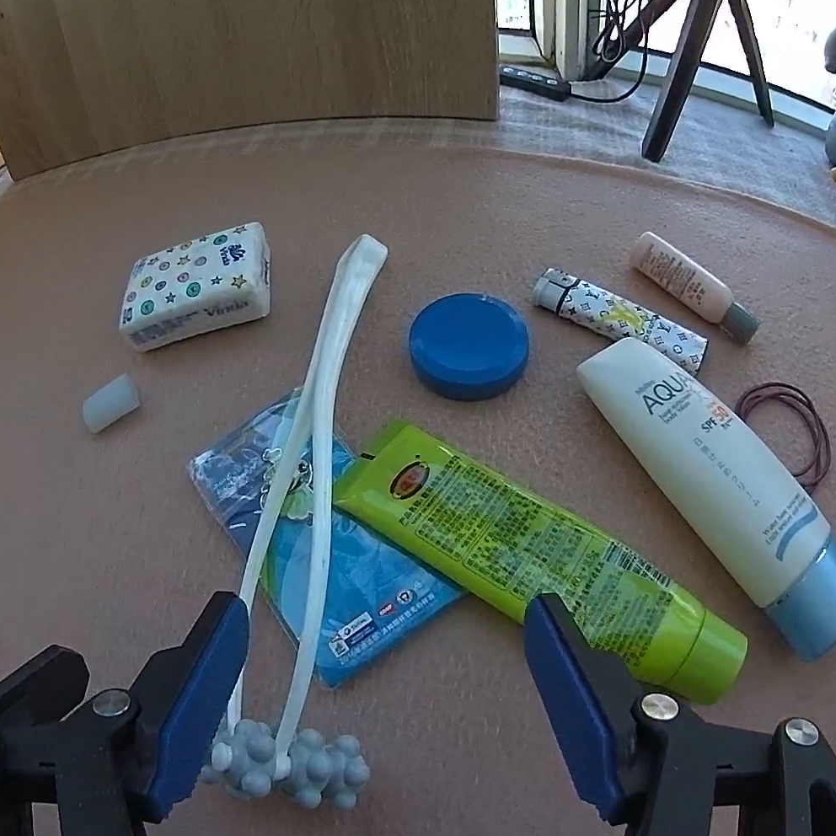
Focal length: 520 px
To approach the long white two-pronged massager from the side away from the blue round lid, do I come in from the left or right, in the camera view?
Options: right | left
left

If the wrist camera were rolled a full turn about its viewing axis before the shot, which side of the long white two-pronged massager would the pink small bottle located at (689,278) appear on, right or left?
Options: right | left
right

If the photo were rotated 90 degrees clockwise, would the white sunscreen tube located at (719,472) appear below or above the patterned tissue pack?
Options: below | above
below

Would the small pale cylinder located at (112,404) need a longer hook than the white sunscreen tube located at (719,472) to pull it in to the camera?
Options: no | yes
yes

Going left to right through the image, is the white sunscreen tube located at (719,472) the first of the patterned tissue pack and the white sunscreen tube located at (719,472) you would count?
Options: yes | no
no

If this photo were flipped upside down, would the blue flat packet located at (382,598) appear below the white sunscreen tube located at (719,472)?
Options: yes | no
no

